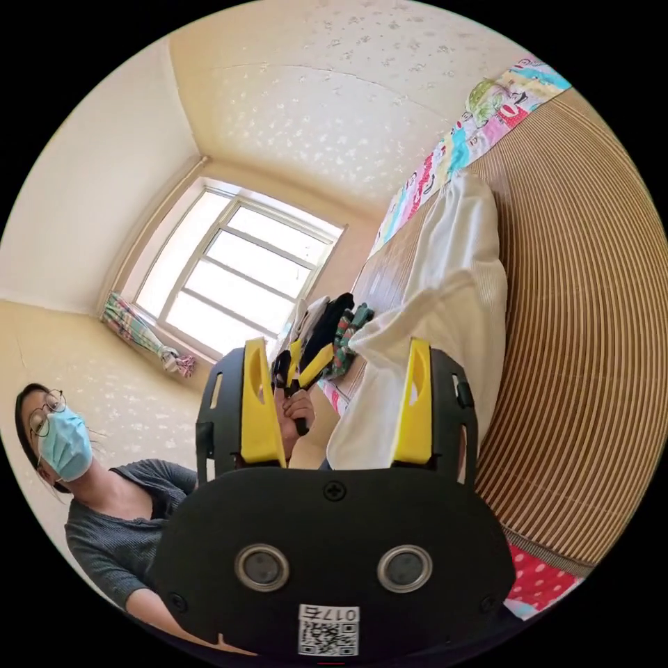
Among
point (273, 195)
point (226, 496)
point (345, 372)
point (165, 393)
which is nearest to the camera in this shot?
point (226, 496)

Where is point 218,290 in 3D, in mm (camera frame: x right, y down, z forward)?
(-1155, -509, 1757)

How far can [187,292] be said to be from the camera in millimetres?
1676

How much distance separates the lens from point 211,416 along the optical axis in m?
0.07

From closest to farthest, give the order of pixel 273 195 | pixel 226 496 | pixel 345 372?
pixel 226 496 < pixel 345 372 < pixel 273 195

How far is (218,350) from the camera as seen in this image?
5.700 feet

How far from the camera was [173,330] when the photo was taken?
1.62 metres

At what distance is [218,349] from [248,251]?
3.458 feet

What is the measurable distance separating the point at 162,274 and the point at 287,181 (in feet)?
5.60

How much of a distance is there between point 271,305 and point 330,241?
89.4 cm

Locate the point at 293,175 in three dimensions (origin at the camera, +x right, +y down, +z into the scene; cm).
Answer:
(-38.6, -165.1, 151.1)

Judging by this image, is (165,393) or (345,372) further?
(165,393)

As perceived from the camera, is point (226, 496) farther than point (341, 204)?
No

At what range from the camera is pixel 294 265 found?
1.88 m

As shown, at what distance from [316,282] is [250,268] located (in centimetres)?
73.0

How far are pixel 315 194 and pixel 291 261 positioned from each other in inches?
30.49

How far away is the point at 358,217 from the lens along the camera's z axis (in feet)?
5.68

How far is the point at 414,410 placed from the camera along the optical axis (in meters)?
0.07

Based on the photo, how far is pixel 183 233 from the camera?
164.3 centimetres

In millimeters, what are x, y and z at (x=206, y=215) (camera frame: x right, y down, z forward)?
(-1447, -1438, 1693)

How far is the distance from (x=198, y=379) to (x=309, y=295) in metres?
1.30

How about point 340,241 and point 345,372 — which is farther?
point 340,241

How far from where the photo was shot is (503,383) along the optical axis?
155 mm
